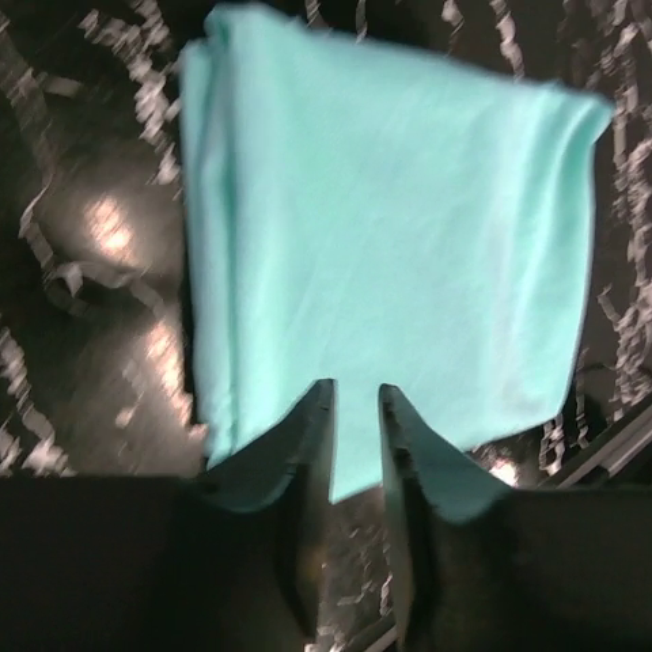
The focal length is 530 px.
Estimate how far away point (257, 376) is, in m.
0.21
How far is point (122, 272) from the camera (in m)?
0.20
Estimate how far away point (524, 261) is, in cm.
28.8
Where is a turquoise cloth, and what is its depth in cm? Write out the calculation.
Location: (390, 200)
Edges: (341, 497), (401, 47)
Size in pixels = √((401 − 341)² + (497 − 47)²) = 454 px
Physical size ≈ 19.5 cm
Depth = focal length × physical size ÷ size in pixels = 530 × 19.5 ÷ 454 = 22.8 cm
